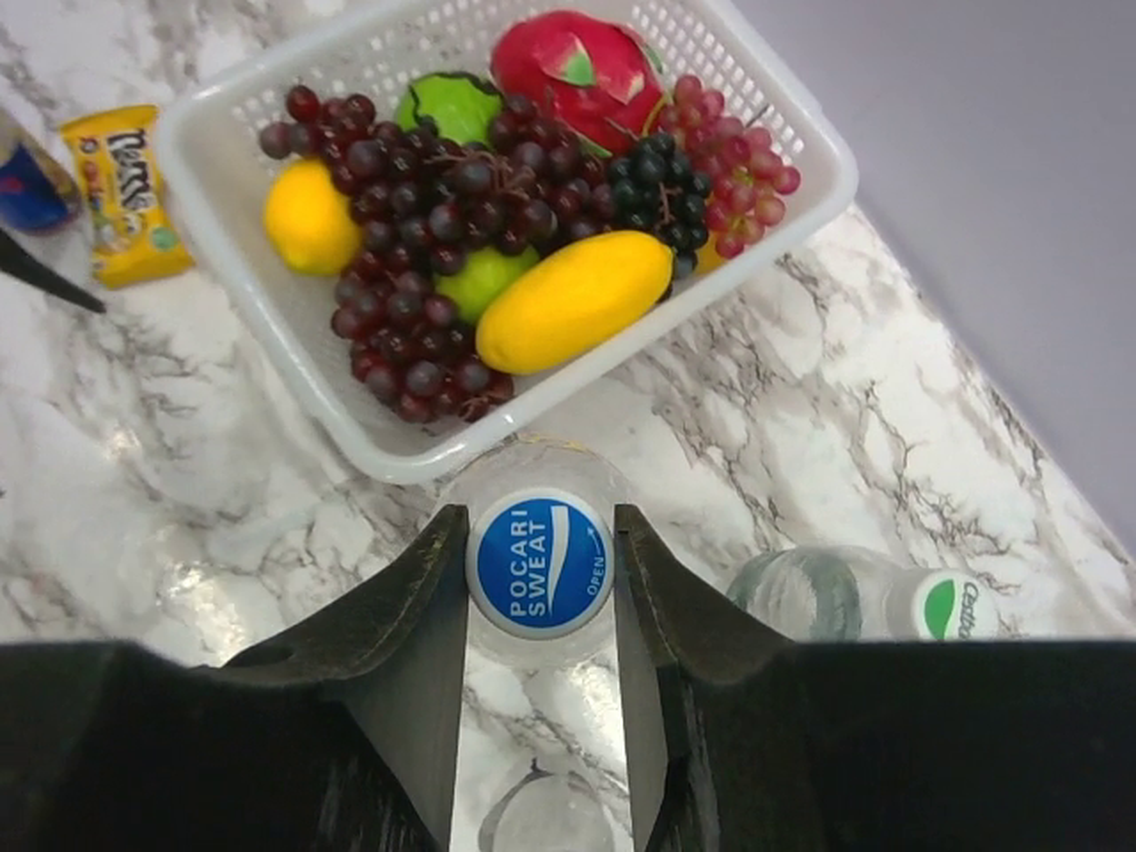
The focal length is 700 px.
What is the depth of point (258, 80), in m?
0.397
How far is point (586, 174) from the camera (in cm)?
43.5
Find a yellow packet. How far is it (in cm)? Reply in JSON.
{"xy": [139, 247], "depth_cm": 44.8}
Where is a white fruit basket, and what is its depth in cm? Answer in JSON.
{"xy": [380, 45], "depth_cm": 42.6}
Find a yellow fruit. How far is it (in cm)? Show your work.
Pixel: (600, 283)
Edges: (482, 355), (664, 246)
Span in pixels = √((664 - 482)² + (355 - 246)²) = 212 px
Physical span ≈ 11.7 cm
Distance = focal length · physical span / span in pixels = 700 · 11.7 / 212 = 38.6 cm
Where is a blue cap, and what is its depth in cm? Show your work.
Pixel: (538, 554)
Edges: (540, 489), (540, 638)
Span in pixels = 638 - 489 = 149 px
Physical span ≈ 2.8 cm
Distance = focal length · physical span / span in pixels = 700 · 2.8 / 149 = 13.2 cm
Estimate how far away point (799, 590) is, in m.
0.307
